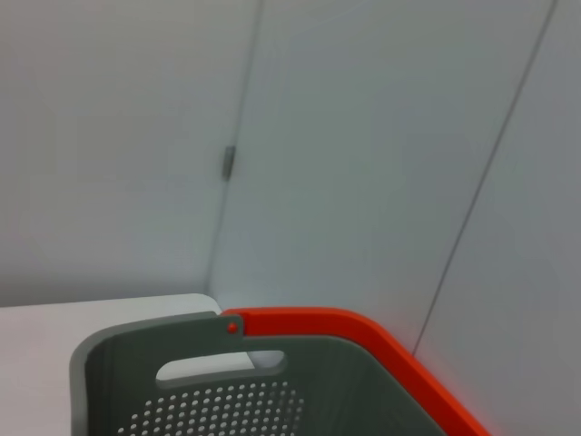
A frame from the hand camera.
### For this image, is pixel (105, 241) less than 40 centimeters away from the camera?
No.

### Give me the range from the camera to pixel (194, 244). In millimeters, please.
791 millimeters.

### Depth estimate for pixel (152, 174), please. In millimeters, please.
720 millimeters.

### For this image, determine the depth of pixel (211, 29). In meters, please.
0.652 meters.

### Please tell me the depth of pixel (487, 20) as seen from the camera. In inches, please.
15.4 inches.

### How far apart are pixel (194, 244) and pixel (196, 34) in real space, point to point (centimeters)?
29.1 centimeters.

